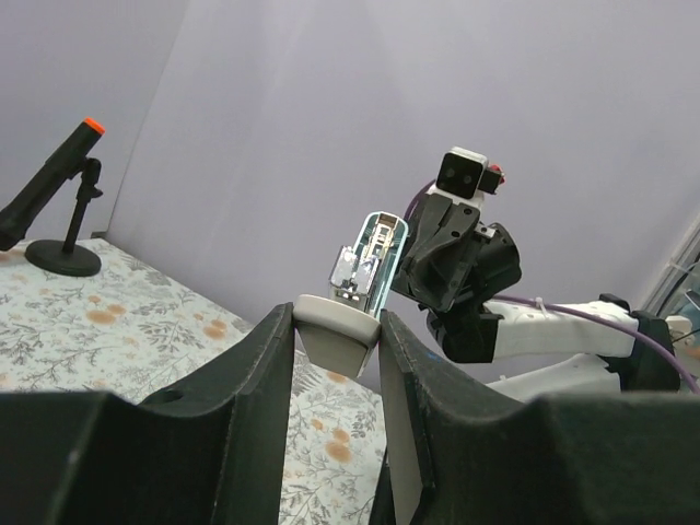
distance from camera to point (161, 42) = 848 mm.
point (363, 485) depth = 555 mm.
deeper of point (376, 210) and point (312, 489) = Point (376, 210).
